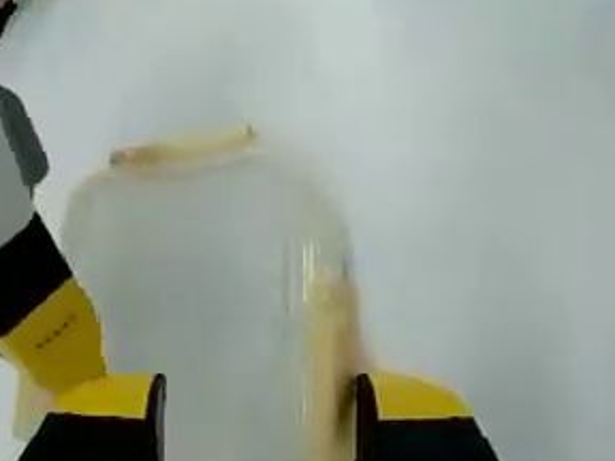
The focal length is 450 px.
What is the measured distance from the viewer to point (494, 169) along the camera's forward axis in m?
0.20

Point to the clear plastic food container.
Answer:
(216, 269)

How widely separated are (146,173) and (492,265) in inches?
7.81

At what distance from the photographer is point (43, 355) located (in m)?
0.10

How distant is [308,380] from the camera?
0.19m

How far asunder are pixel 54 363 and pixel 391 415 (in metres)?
0.08

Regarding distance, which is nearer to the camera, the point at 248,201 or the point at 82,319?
the point at 82,319

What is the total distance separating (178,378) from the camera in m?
0.20

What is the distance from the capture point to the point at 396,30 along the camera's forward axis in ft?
0.83

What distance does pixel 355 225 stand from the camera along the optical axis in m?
0.21

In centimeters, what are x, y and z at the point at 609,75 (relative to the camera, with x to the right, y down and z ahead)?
(17.4, -7.9, 20.3)

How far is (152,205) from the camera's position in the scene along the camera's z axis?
248 millimetres

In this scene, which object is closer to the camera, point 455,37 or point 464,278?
point 464,278

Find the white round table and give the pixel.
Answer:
[505,131]

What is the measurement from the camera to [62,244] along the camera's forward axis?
255 mm

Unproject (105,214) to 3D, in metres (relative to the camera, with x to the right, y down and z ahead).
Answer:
(-0.122, -0.007, 0.255)

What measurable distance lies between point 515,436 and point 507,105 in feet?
0.52

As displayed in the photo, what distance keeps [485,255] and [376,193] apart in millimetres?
60

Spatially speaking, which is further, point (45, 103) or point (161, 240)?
point (45, 103)
